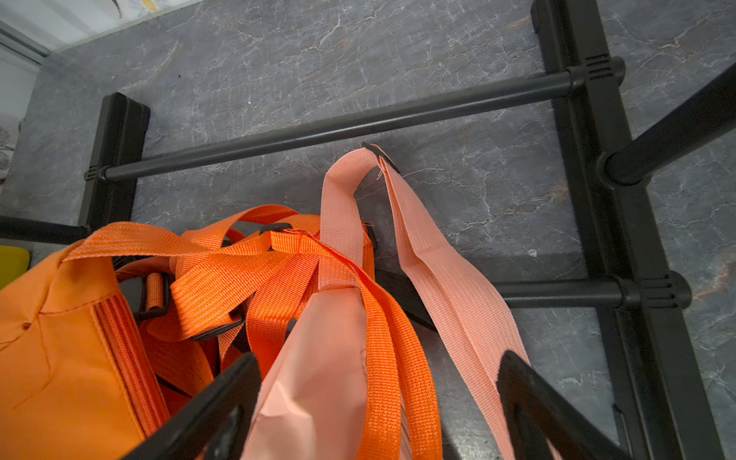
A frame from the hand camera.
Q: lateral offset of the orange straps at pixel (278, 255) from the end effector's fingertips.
left: 7 cm
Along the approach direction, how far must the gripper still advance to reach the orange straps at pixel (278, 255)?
10 cm
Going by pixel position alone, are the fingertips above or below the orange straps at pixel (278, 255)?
below
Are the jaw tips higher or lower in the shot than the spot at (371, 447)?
higher
